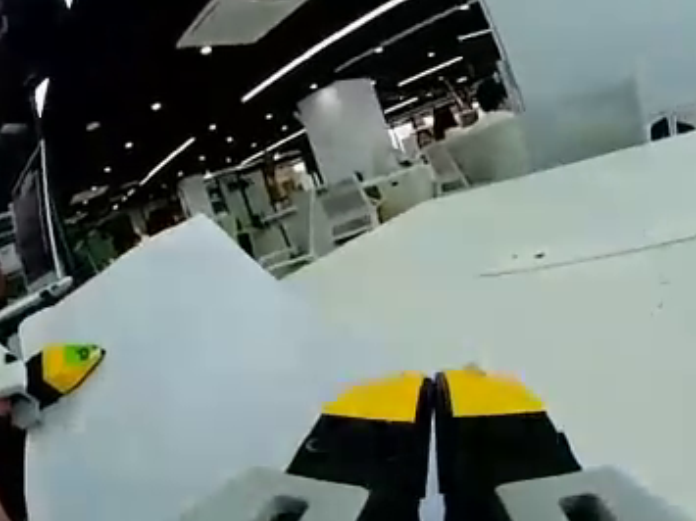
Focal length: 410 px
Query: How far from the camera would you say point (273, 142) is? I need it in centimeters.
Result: about 513cm
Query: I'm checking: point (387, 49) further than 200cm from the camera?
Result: yes
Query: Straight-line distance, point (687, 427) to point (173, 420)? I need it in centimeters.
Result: about 25cm
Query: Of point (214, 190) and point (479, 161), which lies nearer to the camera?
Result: point (479, 161)
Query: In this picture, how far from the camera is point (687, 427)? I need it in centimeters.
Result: about 12cm
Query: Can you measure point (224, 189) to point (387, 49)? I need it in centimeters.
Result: about 276cm
